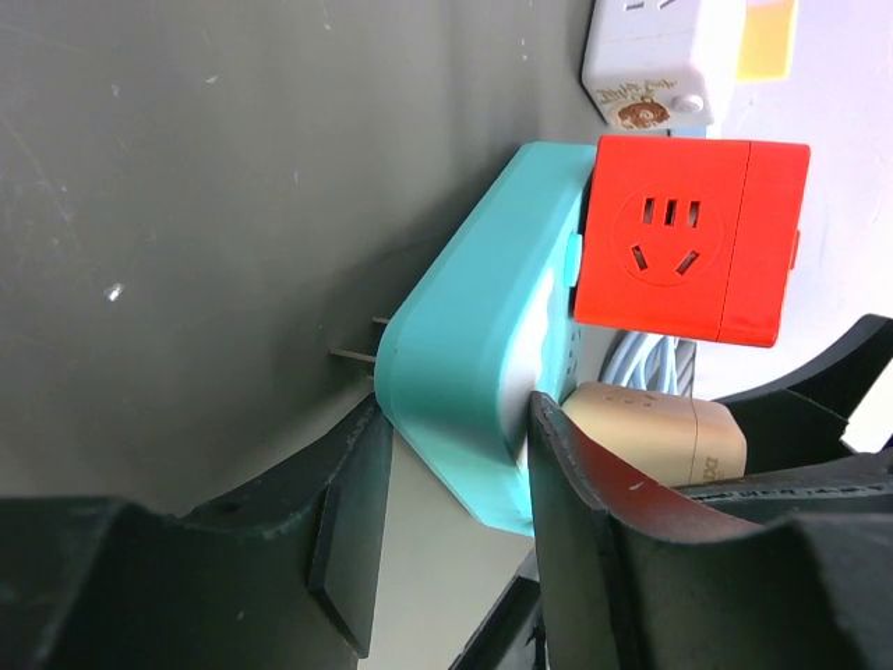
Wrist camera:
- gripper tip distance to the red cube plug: 81 millimetres
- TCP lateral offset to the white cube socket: Right 83 millimetres
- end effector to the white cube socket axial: 151 millimetres
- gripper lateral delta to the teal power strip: Right 6 millimetres
